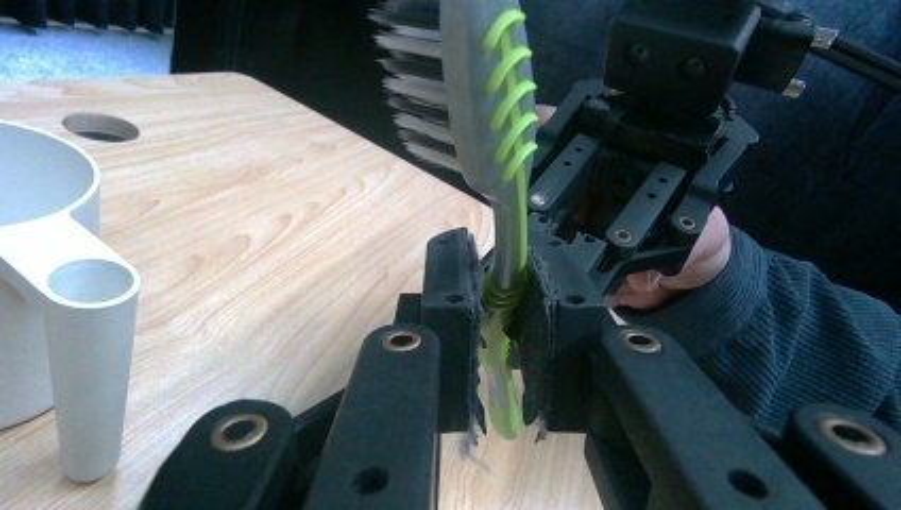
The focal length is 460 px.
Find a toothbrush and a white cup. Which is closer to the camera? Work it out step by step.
Toothbrush: pixel (462, 86), depth ≈ 6.8 cm
White cup: pixel (71, 283), depth ≈ 13.3 cm
Comparison: 6.8 < 13.3
Closer: toothbrush
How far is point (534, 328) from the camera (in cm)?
8.6
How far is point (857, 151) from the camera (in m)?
0.867
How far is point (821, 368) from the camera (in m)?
0.256
